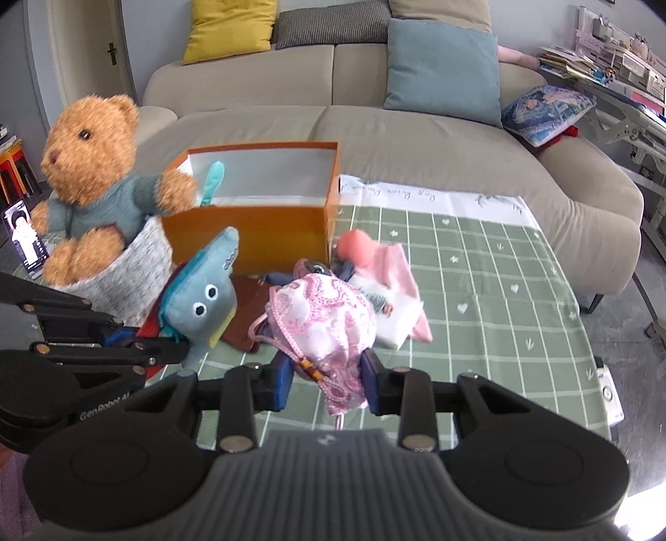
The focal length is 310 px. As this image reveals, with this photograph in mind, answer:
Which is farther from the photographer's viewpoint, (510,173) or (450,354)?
(510,173)

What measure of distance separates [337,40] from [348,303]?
127.6cm

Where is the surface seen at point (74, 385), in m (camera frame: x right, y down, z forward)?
(-0.089, 0.037, 0.077)

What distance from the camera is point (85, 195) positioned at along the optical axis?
0.22 m

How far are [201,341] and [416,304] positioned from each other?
256 millimetres

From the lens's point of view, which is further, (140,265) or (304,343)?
(140,265)

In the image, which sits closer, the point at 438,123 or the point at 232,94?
the point at 438,123

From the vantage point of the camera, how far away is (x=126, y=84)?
2067mm

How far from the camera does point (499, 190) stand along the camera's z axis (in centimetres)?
60.9

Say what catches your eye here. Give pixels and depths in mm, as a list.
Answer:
- pink patterned drawstring pouch [322, 318]: 144 mm

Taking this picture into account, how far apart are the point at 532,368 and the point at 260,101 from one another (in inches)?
50.43

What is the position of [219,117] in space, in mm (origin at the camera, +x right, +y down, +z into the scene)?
(-409, -613, 1008)

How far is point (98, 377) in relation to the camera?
0.09 metres

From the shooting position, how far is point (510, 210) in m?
0.54

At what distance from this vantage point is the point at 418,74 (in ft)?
2.89

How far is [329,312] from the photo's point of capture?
146 millimetres

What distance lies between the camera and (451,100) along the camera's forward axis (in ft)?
2.91

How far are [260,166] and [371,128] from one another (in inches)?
17.11
